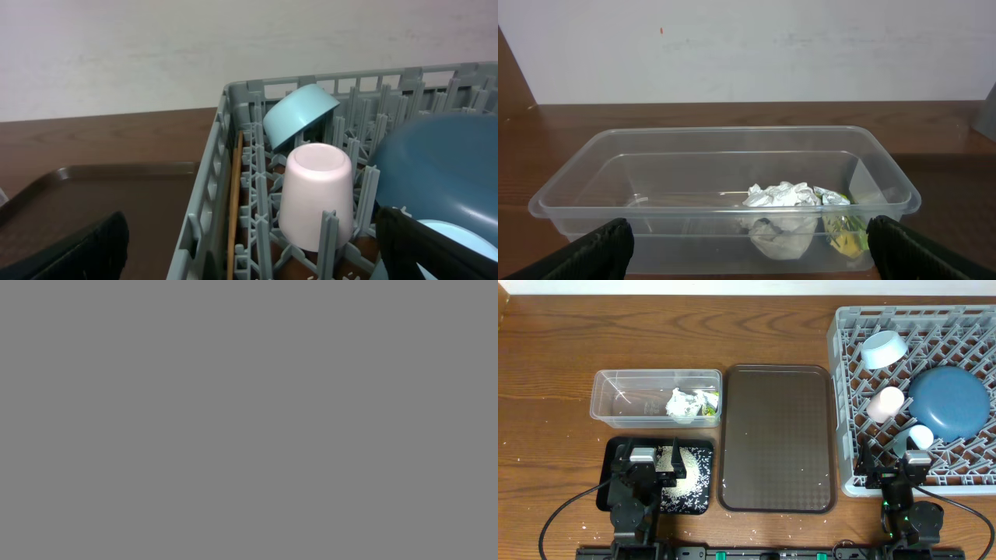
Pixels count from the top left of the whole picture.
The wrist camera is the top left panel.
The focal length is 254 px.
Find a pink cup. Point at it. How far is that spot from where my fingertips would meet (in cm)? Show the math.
Where the fingertips would meet: pixel (245, 231), depth ≈ 9.5 cm
Pink cup: pixel (315, 194), depth ≈ 21.4 cm
Forward = object depth − fingertip depth = 21.4 − 9.5 = 11.9 cm
Right of the fingertips ≈ 5.8 cm
Down from the fingertips ≈ 1.3 cm
Total distance = √(forward² + right² + down²) = √(11.9² + 5.8² + 1.3²) = 13.3 cm
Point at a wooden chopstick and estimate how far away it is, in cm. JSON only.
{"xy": [234, 201], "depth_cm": 30.5}
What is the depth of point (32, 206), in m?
0.370
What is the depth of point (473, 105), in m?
0.454
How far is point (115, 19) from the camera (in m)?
0.543
